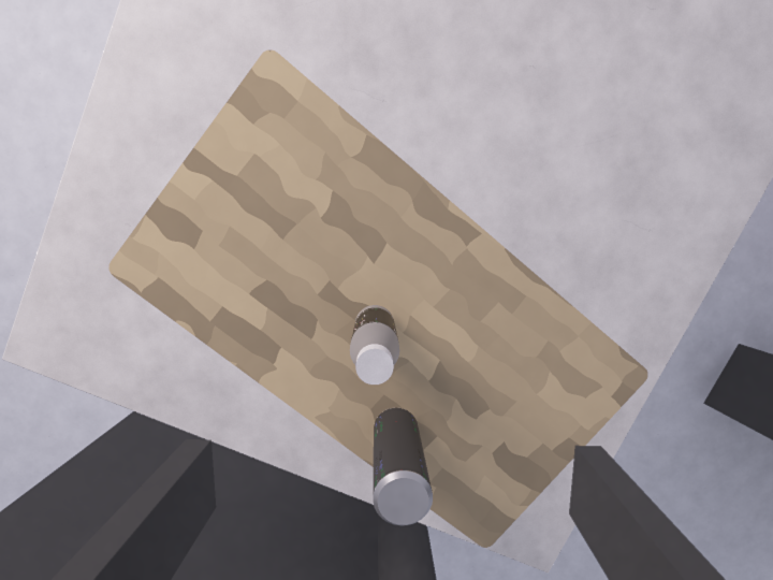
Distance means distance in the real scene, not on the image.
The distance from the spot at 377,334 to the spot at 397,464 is 120 mm.
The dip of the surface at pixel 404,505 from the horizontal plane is 0°.
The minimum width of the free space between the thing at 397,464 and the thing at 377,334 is 79 mm.
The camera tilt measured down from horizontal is 81°.
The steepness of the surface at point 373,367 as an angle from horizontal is 0°.
